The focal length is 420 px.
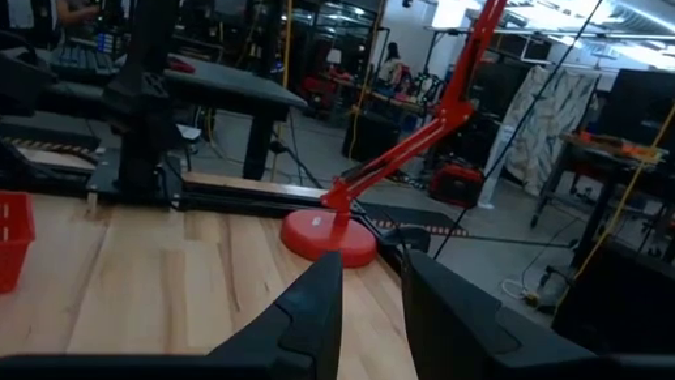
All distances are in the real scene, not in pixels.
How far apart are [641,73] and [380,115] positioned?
246.2cm

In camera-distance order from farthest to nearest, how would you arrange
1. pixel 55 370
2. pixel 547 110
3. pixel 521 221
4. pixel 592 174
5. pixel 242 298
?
pixel 547 110 → pixel 521 221 → pixel 592 174 → pixel 242 298 → pixel 55 370

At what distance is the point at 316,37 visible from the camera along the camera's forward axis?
552.6 centimetres

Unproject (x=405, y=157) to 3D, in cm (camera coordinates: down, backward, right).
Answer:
(-4.9, -64.3, 10.2)

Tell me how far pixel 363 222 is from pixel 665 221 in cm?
292.2

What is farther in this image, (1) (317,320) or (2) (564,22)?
(2) (564,22)

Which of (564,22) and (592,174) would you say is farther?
(564,22)

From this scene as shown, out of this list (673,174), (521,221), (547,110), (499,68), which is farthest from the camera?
(547,110)

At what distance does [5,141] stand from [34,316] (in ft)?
1.040

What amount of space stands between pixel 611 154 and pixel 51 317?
10.216 ft

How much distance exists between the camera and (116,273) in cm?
43.9

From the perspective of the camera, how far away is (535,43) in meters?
5.154

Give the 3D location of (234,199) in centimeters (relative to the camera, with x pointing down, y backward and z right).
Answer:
(1.5, -68.6, -16.8)

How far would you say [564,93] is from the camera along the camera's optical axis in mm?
5020

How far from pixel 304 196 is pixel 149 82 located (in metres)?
0.327

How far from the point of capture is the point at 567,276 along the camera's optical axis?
2.687 meters

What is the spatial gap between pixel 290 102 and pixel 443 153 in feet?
11.703

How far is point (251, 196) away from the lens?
714mm

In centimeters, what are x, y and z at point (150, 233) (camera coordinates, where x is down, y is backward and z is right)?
(5.5, -54.0, -24.1)

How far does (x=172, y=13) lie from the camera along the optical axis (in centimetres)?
55.5

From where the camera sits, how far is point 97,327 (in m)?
0.359

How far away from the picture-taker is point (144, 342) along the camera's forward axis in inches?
14.06

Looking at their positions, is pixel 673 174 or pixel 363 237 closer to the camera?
pixel 363 237
